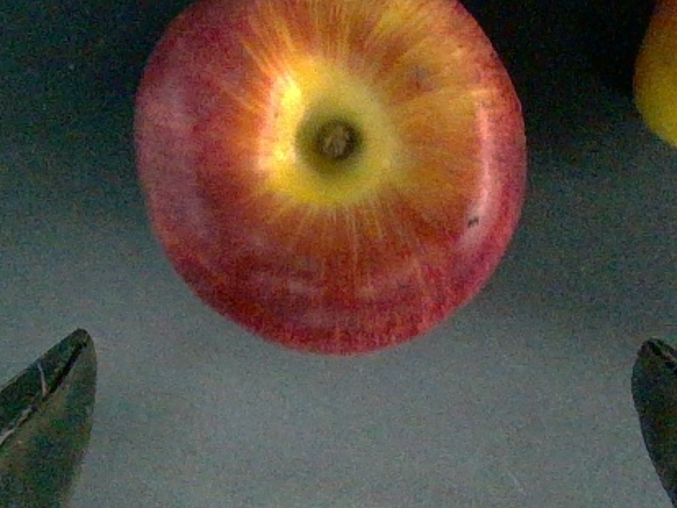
(1) The apple at (330, 130): how far in front of the fingers, along the direction the hand points?
Solution: 28 mm
(2) how far up or down should you move the gripper, in its own frame, to line up on the apple at (330, 130)?
Solution: up by 26 mm
(3) teleop check: sideways distance from claw to the apple at (330, 130)?
Solution: left by 4 mm
